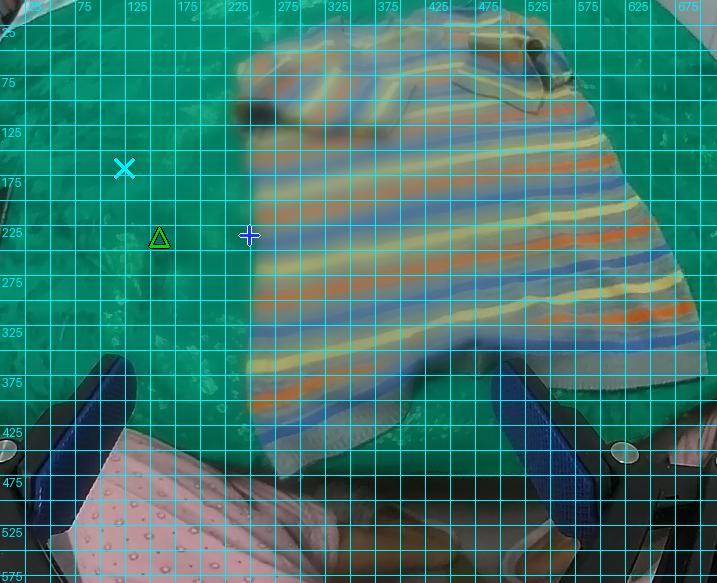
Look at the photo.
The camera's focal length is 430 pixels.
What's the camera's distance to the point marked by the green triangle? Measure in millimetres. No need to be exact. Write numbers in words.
Three hundred seventy-three millimetres.
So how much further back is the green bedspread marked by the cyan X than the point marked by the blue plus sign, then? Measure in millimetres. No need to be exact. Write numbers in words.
Sixty-three millimetres.
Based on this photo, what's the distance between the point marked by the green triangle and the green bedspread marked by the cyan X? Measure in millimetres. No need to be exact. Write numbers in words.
One hundred thirty-four millimetres.
